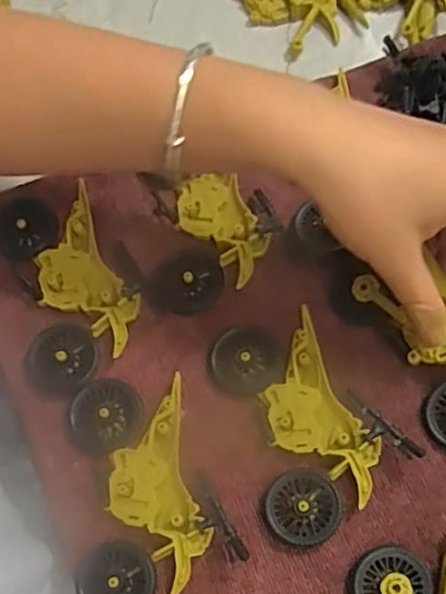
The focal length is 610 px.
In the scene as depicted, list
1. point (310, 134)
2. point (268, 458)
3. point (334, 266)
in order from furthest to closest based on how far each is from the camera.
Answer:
point (334, 266) → point (268, 458) → point (310, 134)

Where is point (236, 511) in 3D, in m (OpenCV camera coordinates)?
(0.006, 0.108, 0.295)

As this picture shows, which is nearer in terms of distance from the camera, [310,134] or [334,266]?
[310,134]

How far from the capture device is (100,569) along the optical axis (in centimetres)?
27.6

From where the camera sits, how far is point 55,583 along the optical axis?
1.009ft

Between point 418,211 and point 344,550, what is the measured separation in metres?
0.160

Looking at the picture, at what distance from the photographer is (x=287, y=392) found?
1.033ft

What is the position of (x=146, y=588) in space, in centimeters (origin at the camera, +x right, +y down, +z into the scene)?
(-3.7, 13.8, 27.4)

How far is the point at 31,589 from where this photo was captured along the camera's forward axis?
283 millimetres

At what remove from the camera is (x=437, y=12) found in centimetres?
42.4

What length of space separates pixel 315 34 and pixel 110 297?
0.225 meters

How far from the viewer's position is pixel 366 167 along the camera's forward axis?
0.254 meters

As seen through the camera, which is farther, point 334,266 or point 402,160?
point 334,266

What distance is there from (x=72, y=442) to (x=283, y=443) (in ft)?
0.356

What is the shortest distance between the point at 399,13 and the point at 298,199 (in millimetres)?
156

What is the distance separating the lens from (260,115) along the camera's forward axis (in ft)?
0.823

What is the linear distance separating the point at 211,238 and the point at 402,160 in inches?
5.11

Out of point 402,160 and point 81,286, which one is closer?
point 402,160

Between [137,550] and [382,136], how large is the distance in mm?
212

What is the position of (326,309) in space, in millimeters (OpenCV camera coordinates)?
(58, 8, 341)

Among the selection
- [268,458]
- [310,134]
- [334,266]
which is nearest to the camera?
[310,134]

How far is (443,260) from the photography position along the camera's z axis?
32.9 centimetres

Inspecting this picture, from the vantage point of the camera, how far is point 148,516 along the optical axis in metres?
0.288
